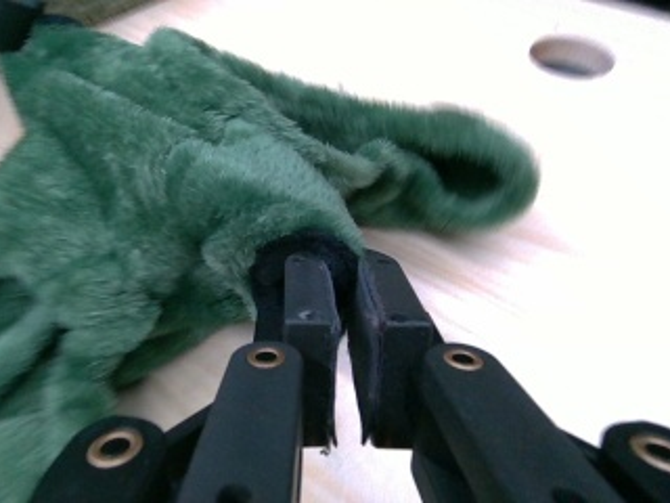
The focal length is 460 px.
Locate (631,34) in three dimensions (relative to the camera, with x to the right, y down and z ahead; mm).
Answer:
(192, -141, 314)

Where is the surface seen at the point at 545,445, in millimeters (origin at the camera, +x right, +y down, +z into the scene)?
(24, 22, 54)

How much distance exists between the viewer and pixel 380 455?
0.155 m

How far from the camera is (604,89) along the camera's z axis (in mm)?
277

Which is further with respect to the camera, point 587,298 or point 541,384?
point 587,298

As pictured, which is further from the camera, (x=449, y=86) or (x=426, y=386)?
(x=449, y=86)

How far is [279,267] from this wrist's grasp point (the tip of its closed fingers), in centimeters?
1.6

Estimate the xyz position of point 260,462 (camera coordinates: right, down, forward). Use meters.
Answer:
(-0.008, 0.023, 0.050)

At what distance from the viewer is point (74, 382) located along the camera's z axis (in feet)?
0.395

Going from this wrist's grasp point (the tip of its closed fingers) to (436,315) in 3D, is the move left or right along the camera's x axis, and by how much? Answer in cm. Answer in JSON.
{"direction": "right", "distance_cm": 4.2}

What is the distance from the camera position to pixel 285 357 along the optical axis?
6.8 cm

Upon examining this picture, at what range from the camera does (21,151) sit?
13.2cm

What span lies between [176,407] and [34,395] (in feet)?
0.155

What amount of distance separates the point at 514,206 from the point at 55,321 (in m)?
0.169

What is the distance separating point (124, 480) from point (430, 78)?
28.1 cm

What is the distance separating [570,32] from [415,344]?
324 mm

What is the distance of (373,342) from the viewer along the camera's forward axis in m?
0.077

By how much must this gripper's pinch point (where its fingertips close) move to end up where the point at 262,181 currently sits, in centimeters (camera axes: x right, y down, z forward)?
(-1.5, -2.3, -0.9)

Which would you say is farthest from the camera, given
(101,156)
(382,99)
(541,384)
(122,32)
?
(122,32)

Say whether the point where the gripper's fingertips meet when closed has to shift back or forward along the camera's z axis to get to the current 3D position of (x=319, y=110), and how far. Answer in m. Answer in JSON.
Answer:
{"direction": "forward", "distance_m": 0.066}

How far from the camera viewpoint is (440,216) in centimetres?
19.6

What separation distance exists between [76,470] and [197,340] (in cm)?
12.6

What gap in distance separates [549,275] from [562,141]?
0.090m

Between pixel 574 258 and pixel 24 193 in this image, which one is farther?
pixel 574 258

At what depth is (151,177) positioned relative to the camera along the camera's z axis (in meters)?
0.114

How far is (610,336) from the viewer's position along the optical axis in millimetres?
183

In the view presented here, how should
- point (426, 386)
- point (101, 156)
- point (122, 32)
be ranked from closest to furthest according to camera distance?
point (426, 386)
point (101, 156)
point (122, 32)
